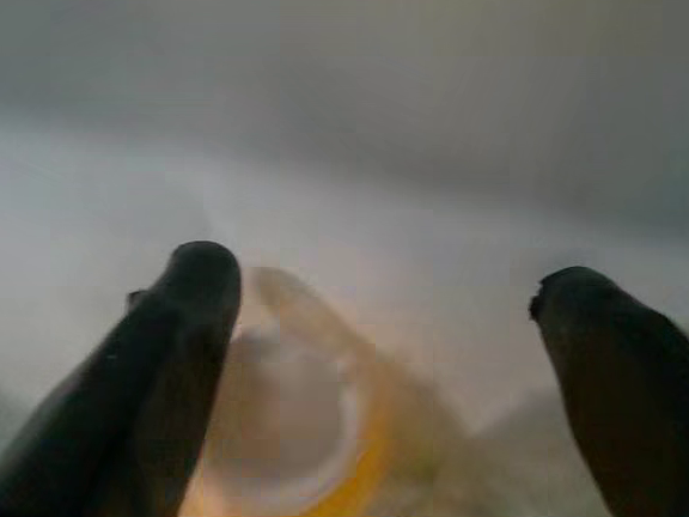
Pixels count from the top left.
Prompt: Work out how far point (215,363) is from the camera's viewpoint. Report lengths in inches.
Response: around 3.2 in

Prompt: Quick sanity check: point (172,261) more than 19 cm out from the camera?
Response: no

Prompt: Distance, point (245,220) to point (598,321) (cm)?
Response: around 8.6 cm

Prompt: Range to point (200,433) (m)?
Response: around 0.075 m

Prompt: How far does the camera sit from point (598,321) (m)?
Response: around 0.075 m

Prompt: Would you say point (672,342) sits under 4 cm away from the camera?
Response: no

